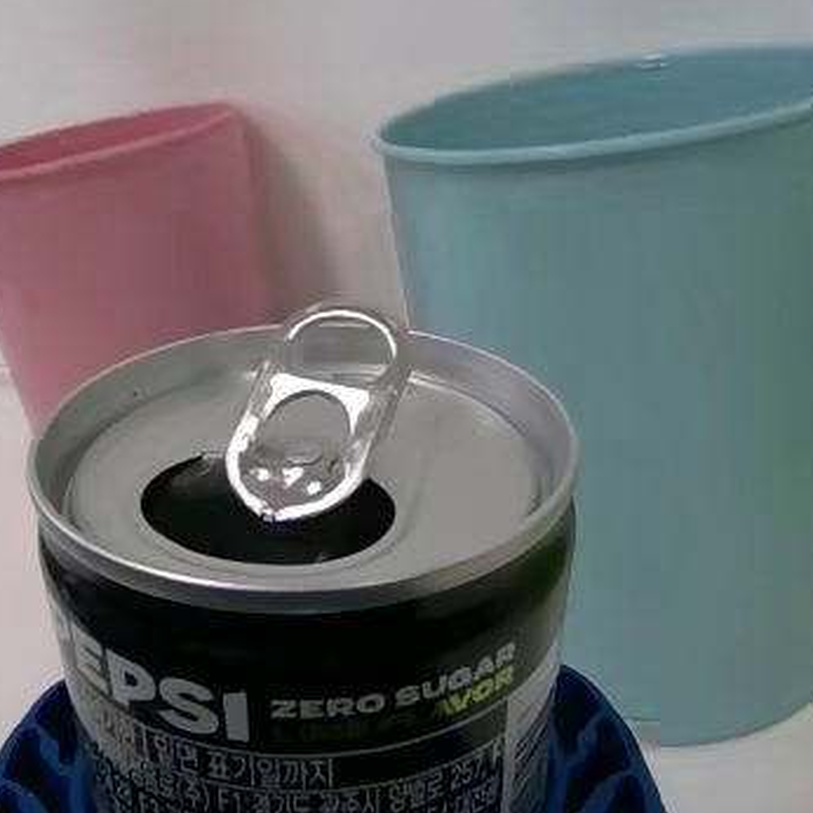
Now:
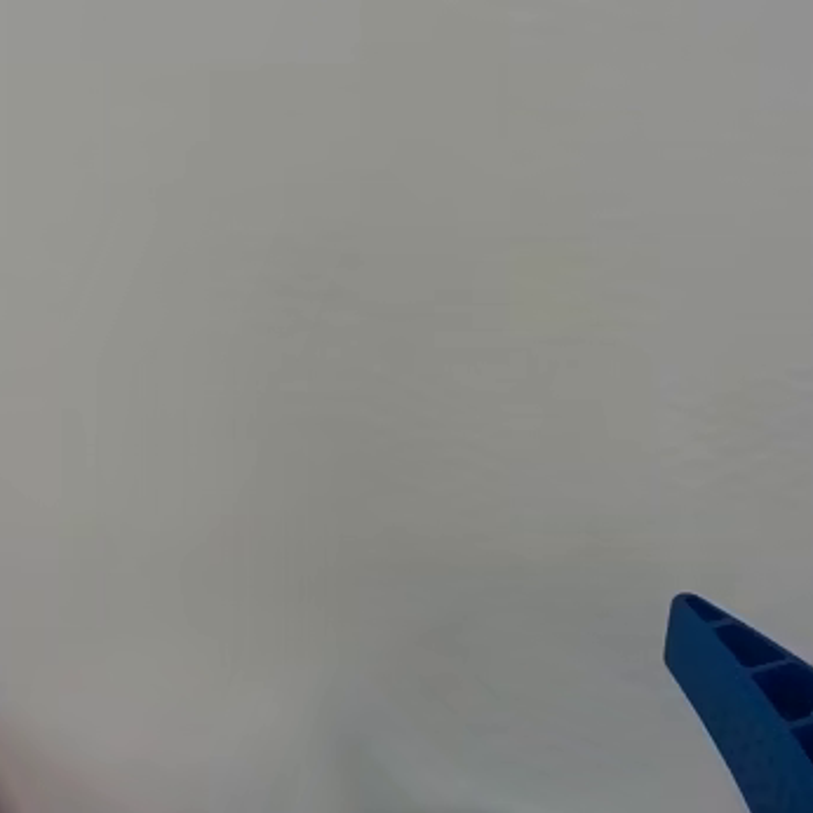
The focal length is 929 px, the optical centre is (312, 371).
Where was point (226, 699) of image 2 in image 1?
[475, 33]
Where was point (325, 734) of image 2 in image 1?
[539, 36]
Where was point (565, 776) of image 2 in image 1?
[691, 7]
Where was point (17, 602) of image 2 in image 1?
[340, 7]
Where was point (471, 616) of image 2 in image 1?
out of view
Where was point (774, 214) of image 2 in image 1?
out of view
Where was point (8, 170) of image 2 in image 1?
out of view
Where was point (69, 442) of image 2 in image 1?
out of view
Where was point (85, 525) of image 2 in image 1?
out of view
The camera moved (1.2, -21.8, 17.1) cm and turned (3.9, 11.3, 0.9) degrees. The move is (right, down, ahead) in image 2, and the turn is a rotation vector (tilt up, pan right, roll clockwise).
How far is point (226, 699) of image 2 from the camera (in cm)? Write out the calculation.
Match in image 1: (475, 33)
Lens distortion: small
Corrected for the turn = (475, 33) rotated by (-3.9, -11.3, -0.9) degrees = (284, 106)
Parallax in y = 106 − 699 = -593 px
Pixels from centre = 106 − 371 = -265 px
Depth = (focal length × move down − pixels from centre × move ahead) ÷ parallax = (929 × (-21.8) − (-265) × 17.1) ÷ (-593) = (-20252.2 − (-4531.5)) ÷ (-593) = -15720.7 ÷ (-593) = 26.5 cm
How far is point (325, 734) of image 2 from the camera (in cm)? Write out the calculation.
Match in image 1: (539, 36)
Lens distortion: small
Corrected for the turn = (539, 36) rotated by (-3.9, -11.3, -0.9) degrees = (344, 112)
Parallax in y = 112 − 734 = -622 px
Pixels from centre = 112 − 371 = -259 px
Depth = (focal length × move down − pixels from centre × move ahead) ÷ parallax = (929 × (-21.8) − (-259) × 17.1) ÷ (-622) = (-20252.2 − (-4428.9)) ÷ (-622) = -15823.3 ÷ (-622) = 25.4 cm
